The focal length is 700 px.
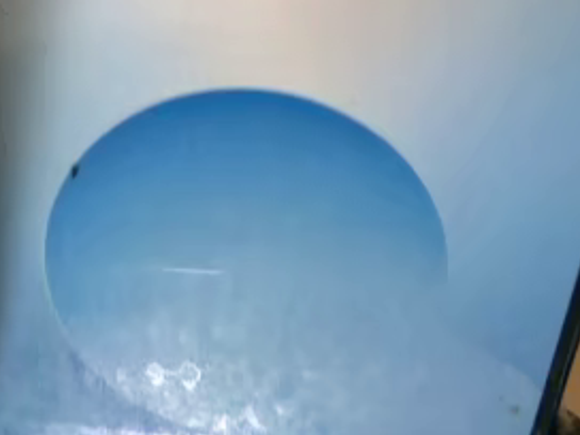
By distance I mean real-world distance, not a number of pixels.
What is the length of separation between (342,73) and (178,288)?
3.1 cm

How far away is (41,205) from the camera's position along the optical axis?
0.249 feet

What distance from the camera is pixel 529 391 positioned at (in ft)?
0.28

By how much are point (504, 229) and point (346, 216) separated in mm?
17

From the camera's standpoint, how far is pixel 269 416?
8.8cm

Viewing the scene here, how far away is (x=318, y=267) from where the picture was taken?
0.261 feet

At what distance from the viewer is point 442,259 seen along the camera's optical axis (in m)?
0.08

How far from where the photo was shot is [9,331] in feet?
0.27

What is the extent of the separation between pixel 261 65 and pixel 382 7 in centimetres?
1.3

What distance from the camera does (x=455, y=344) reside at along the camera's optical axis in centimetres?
8.4

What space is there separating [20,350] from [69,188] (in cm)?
2.3

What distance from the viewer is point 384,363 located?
0.09 metres

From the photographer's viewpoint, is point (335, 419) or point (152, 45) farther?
point (335, 419)

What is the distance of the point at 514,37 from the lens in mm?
69

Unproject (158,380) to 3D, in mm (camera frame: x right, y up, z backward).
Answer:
(-16, -20, -86)

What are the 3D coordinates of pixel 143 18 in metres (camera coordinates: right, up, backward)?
(-0.015, 0.020, -0.067)

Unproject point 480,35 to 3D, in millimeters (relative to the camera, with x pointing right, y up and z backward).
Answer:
(19, 18, -68)

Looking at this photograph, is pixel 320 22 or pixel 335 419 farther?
pixel 335 419

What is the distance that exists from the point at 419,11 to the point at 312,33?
10mm
